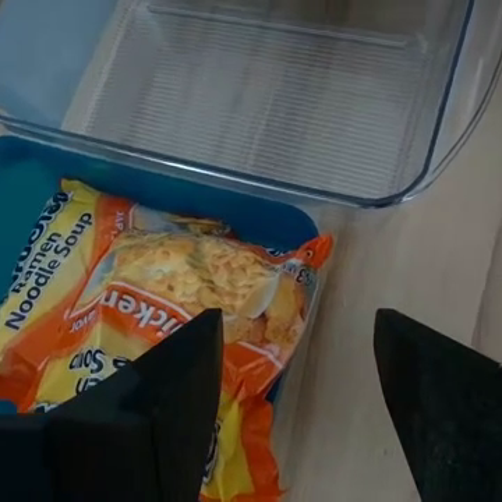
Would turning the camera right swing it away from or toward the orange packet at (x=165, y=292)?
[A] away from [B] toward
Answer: A
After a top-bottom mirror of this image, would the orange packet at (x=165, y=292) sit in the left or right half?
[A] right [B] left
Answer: B
